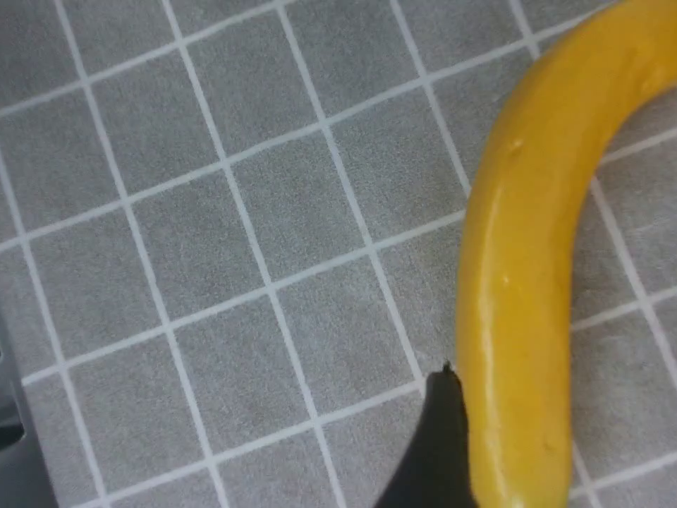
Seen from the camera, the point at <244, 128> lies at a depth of 9 in.
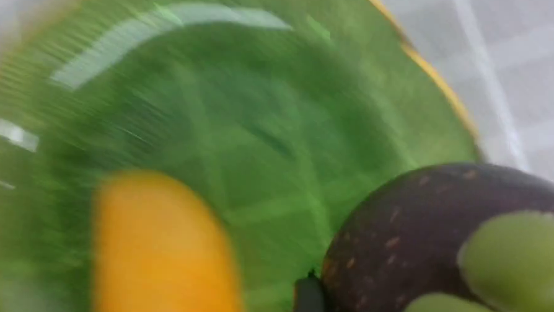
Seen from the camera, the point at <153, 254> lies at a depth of 10 in.
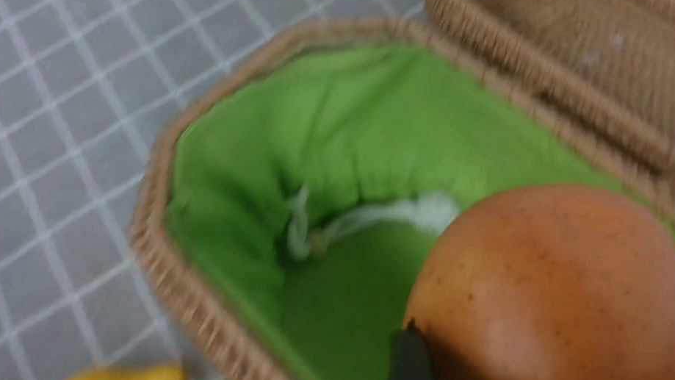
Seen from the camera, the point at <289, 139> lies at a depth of 14 in.
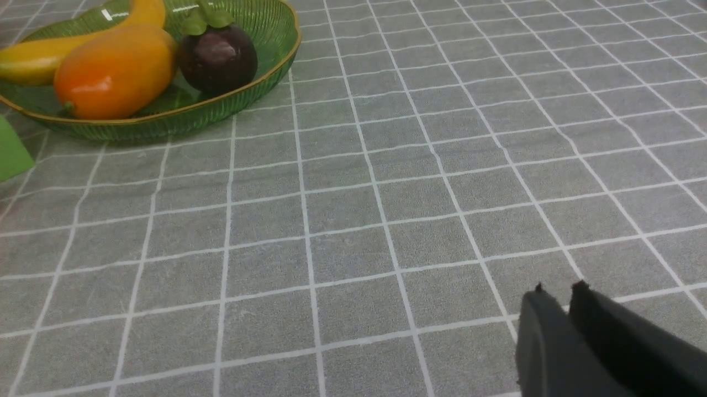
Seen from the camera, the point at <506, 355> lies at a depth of 9 in.
